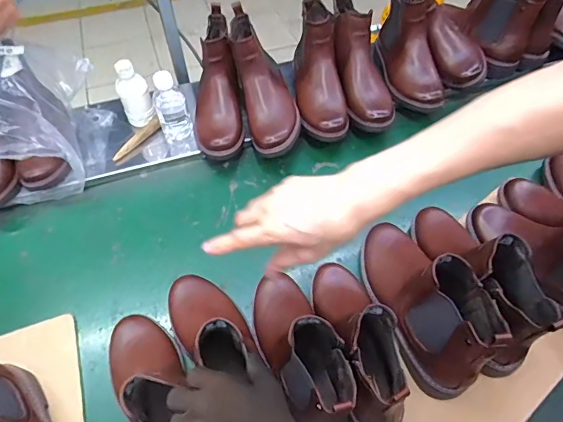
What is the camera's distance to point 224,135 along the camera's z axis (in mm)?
771

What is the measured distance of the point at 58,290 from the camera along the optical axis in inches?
29.72

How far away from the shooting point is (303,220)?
0.347 meters

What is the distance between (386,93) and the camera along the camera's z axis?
82.6 centimetres

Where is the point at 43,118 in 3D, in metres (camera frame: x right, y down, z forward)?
(-0.417, -0.163, 0.717)

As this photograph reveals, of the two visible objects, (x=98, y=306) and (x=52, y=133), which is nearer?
(x=98, y=306)

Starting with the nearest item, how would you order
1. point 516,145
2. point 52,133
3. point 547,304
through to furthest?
point 516,145
point 547,304
point 52,133

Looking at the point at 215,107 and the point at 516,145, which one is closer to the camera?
the point at 516,145

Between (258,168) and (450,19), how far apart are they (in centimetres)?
55.3

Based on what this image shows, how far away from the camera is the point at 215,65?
77.3cm

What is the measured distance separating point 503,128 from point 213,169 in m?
0.586

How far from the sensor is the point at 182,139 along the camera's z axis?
833mm

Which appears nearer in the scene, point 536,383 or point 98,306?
point 536,383

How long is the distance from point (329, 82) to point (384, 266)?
0.377 metres

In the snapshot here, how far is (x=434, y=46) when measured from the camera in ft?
2.814

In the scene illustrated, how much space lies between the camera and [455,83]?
88.0 cm

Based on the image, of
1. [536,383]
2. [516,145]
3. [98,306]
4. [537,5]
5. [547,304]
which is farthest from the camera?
[537,5]

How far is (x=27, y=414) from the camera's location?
19.29 inches

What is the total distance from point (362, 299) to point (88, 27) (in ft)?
8.573

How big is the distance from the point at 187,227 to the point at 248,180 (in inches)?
5.98

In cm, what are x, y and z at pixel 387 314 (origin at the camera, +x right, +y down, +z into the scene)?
(12.1, 11.8, 46.8)

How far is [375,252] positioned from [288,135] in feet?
0.909

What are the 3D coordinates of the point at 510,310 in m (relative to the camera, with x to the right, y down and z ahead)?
(0.264, 0.114, 0.471)
